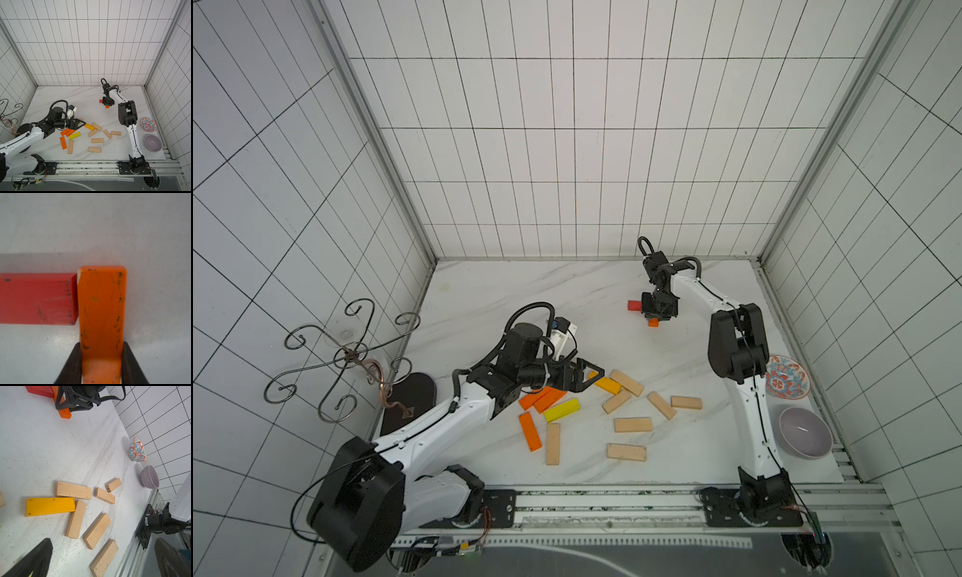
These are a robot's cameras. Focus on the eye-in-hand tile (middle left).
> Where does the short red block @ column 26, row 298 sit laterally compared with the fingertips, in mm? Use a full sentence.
To be in line with the short red block @ column 26, row 298, the fingertips should slide 46 millimetres to the left.
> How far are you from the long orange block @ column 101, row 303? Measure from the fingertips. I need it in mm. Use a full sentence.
The separation between the fingertips and the long orange block @ column 101, row 303 measures 45 millimetres.
